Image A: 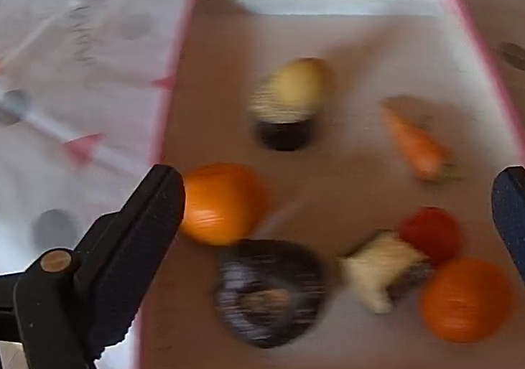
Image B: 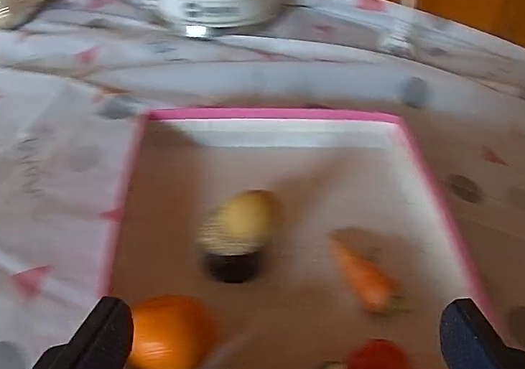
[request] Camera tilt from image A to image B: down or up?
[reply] Up
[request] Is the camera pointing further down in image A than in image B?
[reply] Yes
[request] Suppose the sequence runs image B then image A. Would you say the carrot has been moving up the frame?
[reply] Yes
